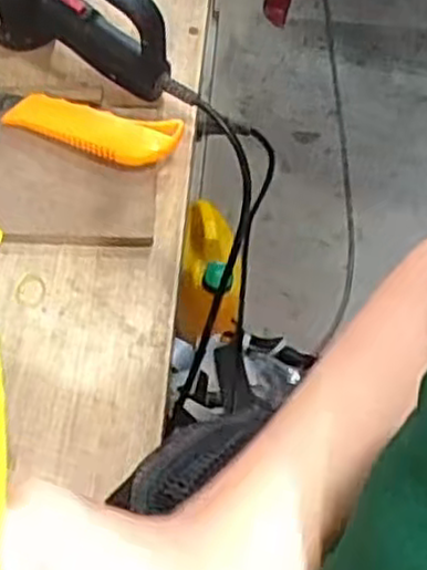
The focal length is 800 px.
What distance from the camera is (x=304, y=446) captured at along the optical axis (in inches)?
12.52

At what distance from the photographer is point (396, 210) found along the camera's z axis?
5.253ft

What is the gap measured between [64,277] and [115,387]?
3.37 inches

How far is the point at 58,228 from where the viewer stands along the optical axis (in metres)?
0.565

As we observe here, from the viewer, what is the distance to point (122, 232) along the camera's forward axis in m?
0.565

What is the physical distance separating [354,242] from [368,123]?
0.322m

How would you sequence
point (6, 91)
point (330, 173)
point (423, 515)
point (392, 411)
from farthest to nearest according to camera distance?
point (330, 173) > point (6, 91) > point (392, 411) > point (423, 515)

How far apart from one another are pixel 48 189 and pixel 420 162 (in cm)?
123.8

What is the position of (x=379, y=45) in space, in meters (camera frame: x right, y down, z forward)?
(0.376, -0.536, 1.795)

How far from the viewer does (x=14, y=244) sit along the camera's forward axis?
0.567m

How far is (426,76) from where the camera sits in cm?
175.6

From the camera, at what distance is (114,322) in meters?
0.555

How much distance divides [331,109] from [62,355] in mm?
1281

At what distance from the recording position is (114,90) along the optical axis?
0.624m

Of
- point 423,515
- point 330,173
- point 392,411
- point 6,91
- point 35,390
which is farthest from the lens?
point 330,173

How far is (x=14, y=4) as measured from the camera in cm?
57.8

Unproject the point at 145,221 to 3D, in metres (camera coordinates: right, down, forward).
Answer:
(-0.048, -0.044, 0.568)

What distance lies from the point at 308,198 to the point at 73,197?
1067 millimetres

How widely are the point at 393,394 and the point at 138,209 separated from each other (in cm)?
28.6

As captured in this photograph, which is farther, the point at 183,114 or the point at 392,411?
the point at 183,114

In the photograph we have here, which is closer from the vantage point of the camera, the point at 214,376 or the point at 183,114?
the point at 183,114

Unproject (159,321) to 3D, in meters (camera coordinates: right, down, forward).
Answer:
(-0.037, 0.024, 0.560)

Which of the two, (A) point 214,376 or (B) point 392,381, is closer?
(B) point 392,381
